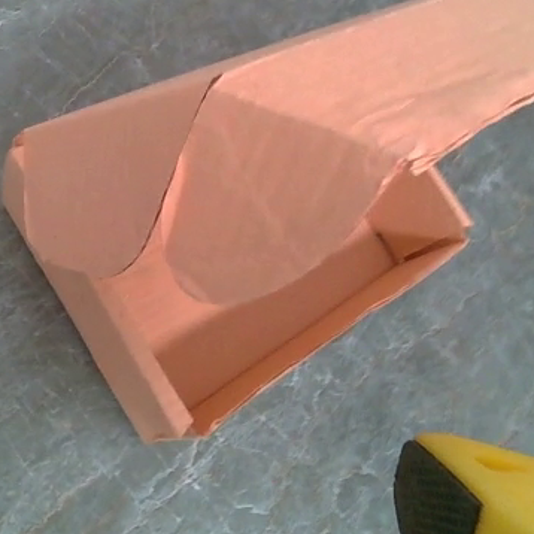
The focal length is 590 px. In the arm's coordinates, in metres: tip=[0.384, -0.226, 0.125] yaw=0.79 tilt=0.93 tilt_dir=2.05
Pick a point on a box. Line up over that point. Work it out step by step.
Box: at (278, 258)
Where the gripper would land: (59, 482)
Offset right in the picture ≈ 0.003 m
Offset up in the picture ≈ 0.025 m
Picture right, in the arm's axes = (cos(yaw), sin(yaw)) = (cos(0.79), sin(0.79)) = (0.704, 0.710)
Picture up, in the arm's axes = (-sin(yaw), cos(yaw)) = (-0.710, 0.704)
Move = offset right × picture right + offset up × picture up = 0.003 × (0.704, 0.710) + 0.025 × (-0.710, 0.704) = (-0.016, 0.020) m
Target = tip + move = (0.384, -0.226) + (-0.016, 0.020) = (0.368, -0.206) m
Distance to move = √((-0.016)² + 0.020²) = 0.026 m
Lined up already (within 0.02 m)? 0.026 ≥ 0.02, so no
